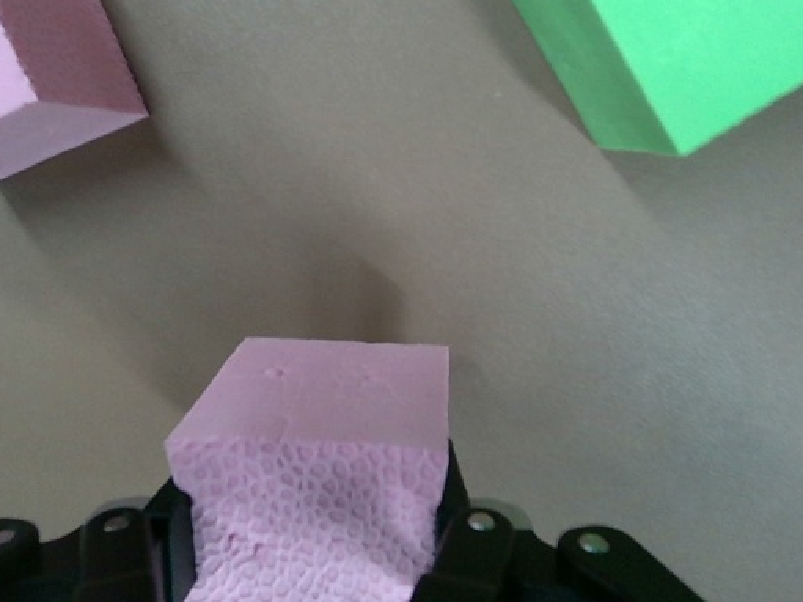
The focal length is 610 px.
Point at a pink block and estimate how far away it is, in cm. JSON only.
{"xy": [310, 453], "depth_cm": 12.2}
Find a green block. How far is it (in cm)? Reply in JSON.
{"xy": [682, 0], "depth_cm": 12.5}
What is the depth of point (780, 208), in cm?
18.7
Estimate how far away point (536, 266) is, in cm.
19.7
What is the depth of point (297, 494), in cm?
12.5
